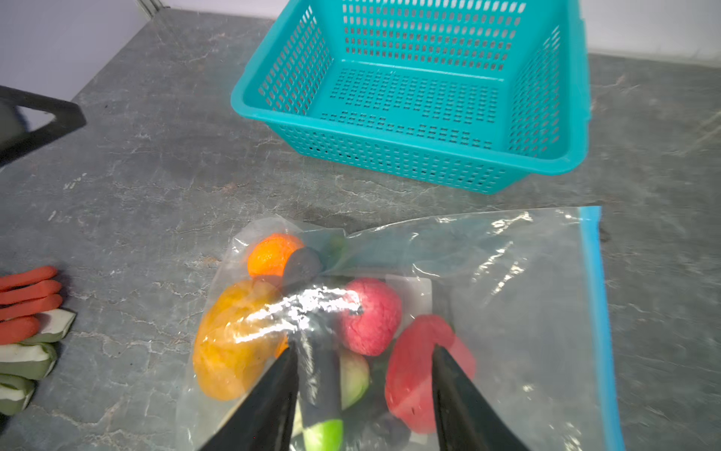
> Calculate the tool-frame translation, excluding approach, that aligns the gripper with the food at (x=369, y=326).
Go 0.006 metres to the right and 0.086 metres down.
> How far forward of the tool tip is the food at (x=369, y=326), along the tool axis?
0.090 metres forward.
